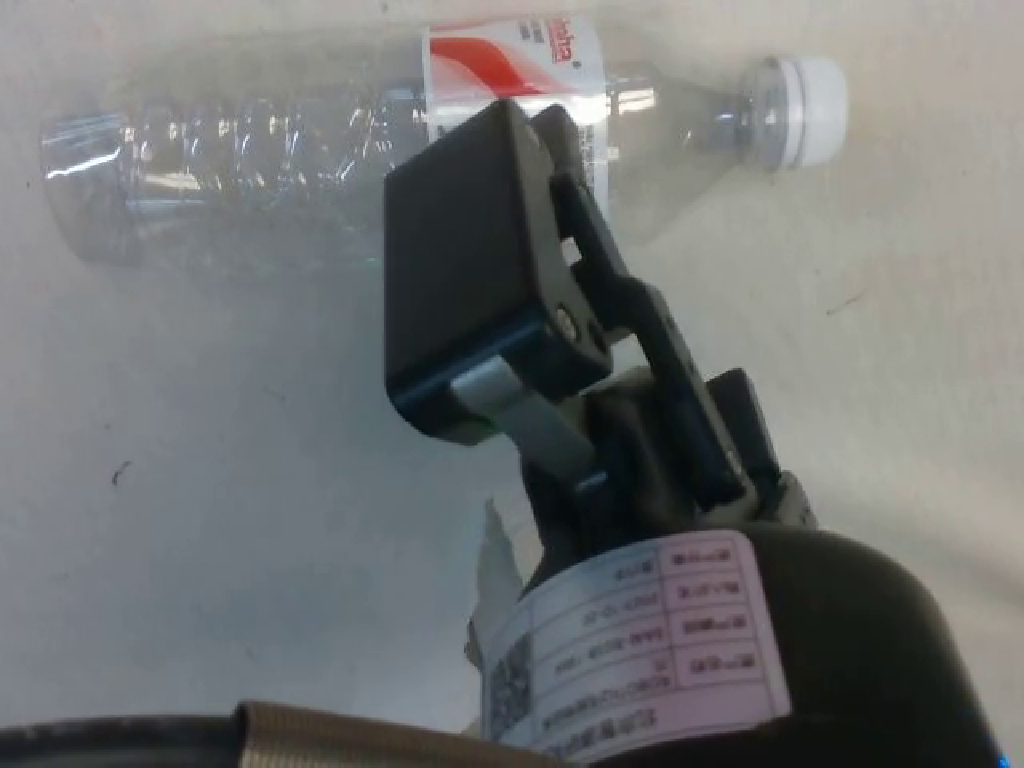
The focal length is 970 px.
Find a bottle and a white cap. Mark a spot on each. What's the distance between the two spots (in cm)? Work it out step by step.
Bottle: pixel (244, 156), depth ≈ 26.7 cm
White cap: pixel (797, 96), depth ≈ 28.0 cm
Difference in the image plane ≈ 15.6 cm
Depth difference = 28.0 − 26.7 = 1.3 cm
Distance = √(difference in the image plane² + depth difference²) = √(15.6² + 1.3²) = 15.7 cm
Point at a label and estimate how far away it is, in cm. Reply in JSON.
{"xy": [541, 63], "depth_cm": 26.2}
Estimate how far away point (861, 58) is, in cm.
31.8
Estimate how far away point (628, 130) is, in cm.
26.7
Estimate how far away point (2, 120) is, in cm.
31.2
